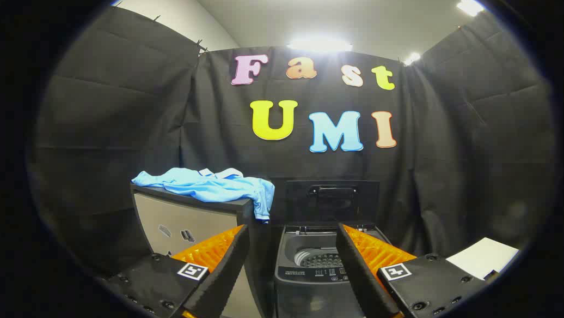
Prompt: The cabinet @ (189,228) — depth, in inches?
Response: 14.8

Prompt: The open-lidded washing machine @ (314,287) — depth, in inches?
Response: 14.8

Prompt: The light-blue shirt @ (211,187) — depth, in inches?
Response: 15.6

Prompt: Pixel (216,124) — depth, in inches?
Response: 44.3

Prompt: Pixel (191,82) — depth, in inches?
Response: 41.8

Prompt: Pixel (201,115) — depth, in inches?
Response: 42.0

